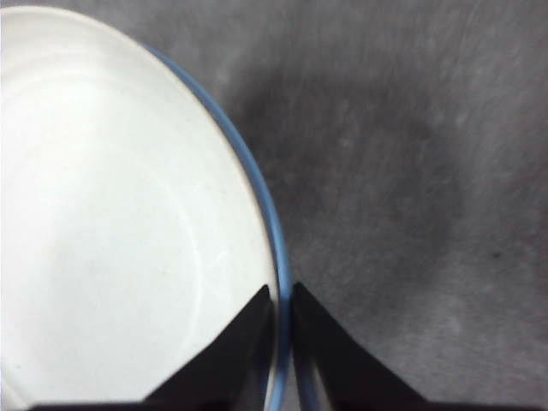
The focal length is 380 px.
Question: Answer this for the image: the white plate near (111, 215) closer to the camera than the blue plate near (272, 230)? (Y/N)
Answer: N

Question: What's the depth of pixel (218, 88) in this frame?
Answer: 316 mm

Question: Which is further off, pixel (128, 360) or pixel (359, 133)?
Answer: Pixel (359, 133)

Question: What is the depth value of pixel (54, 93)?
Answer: 157 mm

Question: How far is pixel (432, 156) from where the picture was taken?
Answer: 232 mm

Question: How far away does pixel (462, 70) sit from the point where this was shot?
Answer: 238 mm

